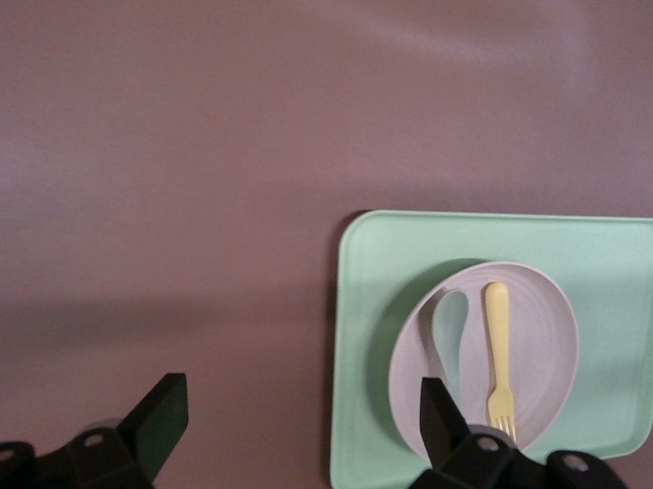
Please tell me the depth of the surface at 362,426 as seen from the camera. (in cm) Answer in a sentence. It's roughly 34.5 centimetres from the lens.
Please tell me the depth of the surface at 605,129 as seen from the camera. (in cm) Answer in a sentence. It's roughly 38.5 centimetres from the lens.
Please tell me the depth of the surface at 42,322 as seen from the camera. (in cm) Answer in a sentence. It's roughly 27.6 centimetres from the lens.
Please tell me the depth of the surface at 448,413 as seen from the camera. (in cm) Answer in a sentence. It's roughly 12.2 centimetres from the lens.
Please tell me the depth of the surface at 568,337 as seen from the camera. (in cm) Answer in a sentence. It's roughly 37.2 centimetres from the lens.
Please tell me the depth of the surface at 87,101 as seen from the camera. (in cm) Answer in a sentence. It's roughly 26.7 centimetres from the lens.
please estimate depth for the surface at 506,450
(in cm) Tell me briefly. About 10.3 centimetres.
